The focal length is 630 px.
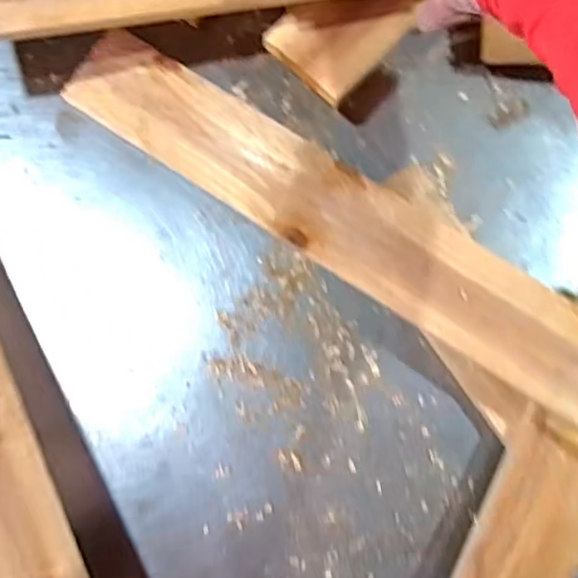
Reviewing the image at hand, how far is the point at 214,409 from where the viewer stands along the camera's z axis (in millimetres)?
528

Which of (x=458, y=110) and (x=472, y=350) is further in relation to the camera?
(x=458, y=110)

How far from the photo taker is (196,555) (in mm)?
514

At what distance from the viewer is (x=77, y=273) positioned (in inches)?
21.25

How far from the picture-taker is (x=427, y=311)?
481 millimetres

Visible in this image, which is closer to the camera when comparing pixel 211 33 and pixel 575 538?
pixel 575 538

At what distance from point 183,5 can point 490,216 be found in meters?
0.30

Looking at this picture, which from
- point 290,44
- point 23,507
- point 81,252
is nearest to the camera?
point 23,507

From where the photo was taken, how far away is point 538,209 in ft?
1.77

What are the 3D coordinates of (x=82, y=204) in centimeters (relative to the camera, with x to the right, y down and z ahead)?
(-17.9, -7.3, 54.2)

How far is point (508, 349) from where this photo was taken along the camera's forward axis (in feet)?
1.56

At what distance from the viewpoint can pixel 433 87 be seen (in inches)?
21.81

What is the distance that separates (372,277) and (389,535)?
0.694 ft

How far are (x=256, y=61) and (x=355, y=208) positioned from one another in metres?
0.17

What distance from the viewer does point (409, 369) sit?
0.53m

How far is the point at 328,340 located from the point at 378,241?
0.10 m

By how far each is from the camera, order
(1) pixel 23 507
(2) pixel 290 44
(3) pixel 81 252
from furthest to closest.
1. (3) pixel 81 252
2. (2) pixel 290 44
3. (1) pixel 23 507

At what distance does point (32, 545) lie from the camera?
1.438ft

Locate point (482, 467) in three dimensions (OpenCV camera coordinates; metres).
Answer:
(0.159, 0.146, 0.523)

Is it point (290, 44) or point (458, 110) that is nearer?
point (290, 44)

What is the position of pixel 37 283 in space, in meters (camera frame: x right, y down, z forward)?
(-0.217, -0.005, 0.539)

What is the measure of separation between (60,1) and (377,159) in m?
0.28

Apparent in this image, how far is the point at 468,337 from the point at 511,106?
21.9cm
